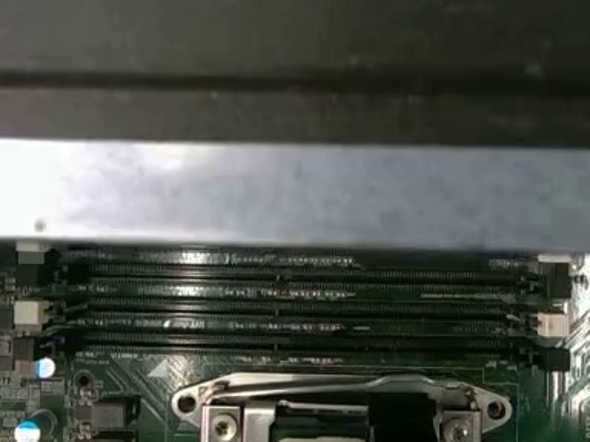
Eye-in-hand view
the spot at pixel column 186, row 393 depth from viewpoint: 0.19 m.
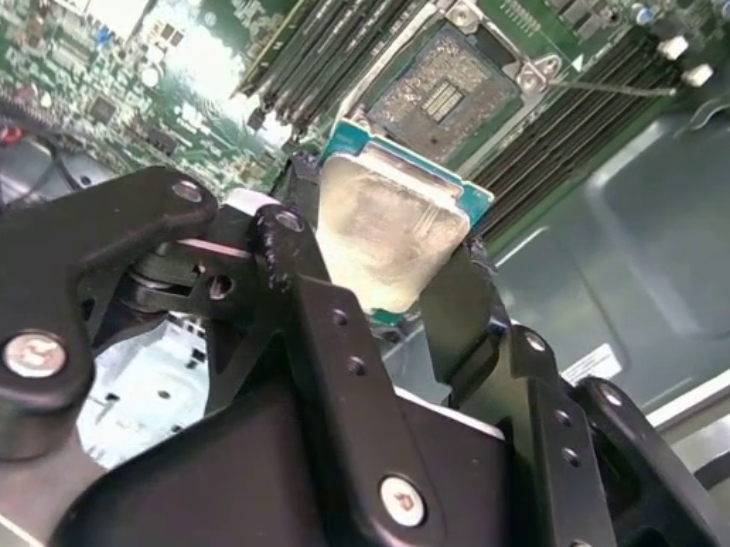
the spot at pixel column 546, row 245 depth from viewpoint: 0.31 m.
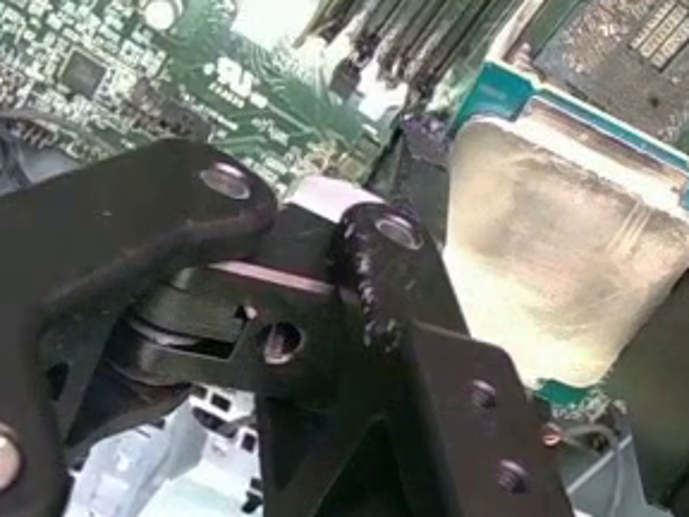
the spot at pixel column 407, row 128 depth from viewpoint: 0.14 m.
